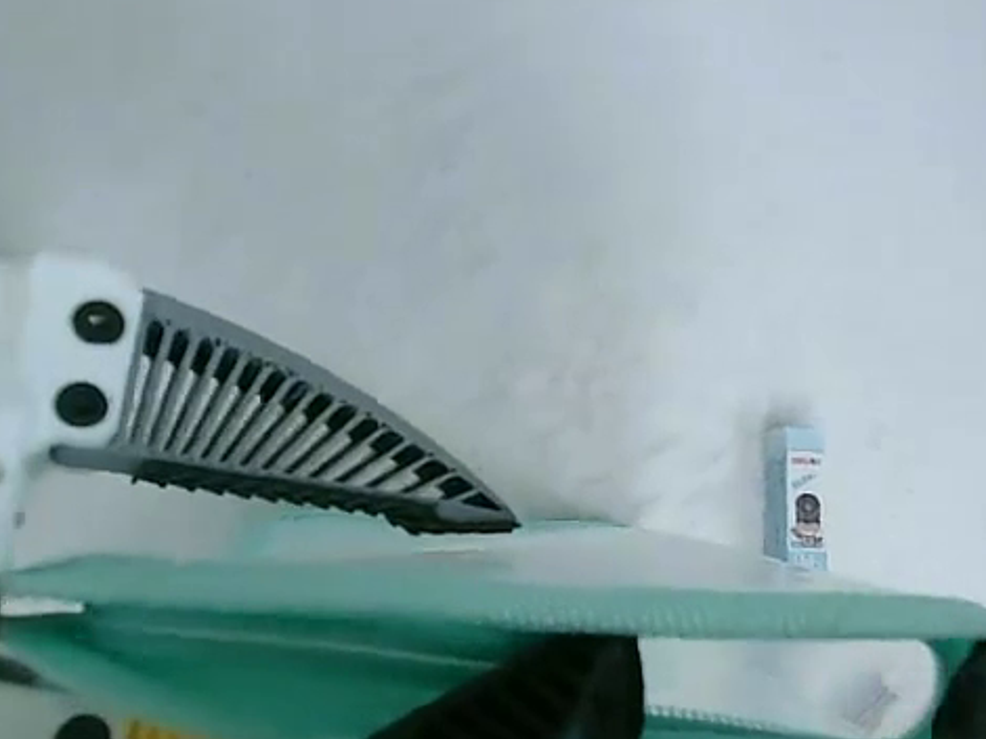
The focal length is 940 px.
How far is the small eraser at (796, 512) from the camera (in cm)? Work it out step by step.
Real size ≈ 4.3 cm
Endpoints: (796, 427), (796, 563)
Apparent size = 563 − 427 = 136 px
Distance = focal length × real size ÷ apparent size = 940 × 4.3 ÷ 136 = 29.7 cm
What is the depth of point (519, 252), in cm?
27.8
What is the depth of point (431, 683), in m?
0.13
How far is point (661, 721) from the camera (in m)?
0.13
